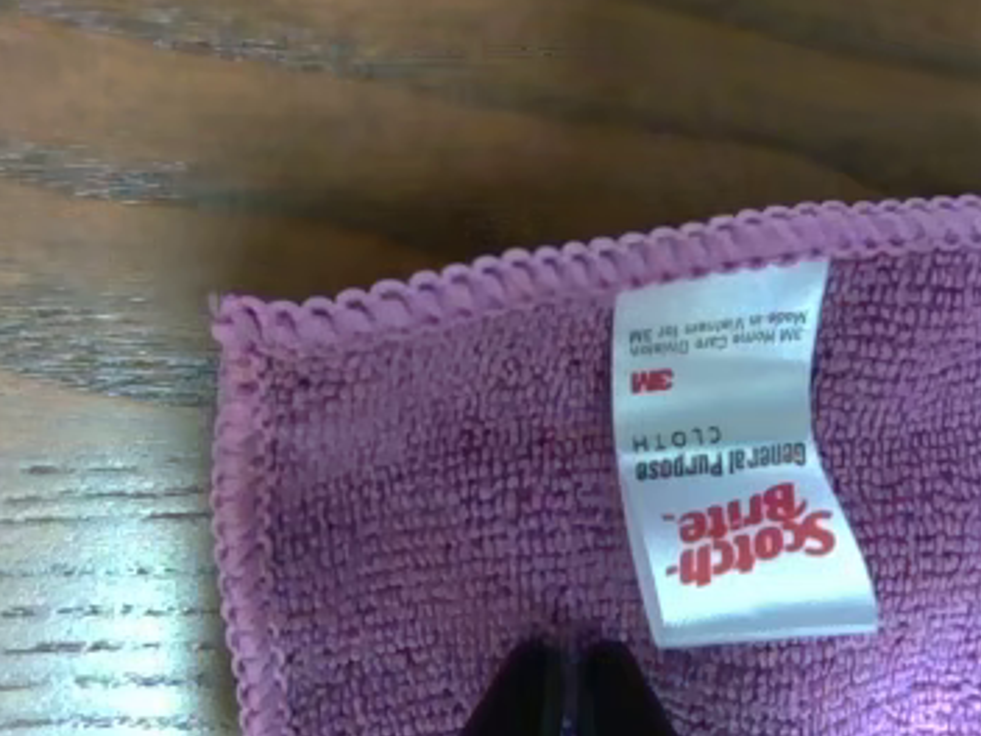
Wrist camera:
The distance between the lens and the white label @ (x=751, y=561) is 9.4 centimeters.
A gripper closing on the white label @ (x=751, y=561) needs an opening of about 2.1 centimeters.
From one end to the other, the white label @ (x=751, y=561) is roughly 3.9 centimeters.
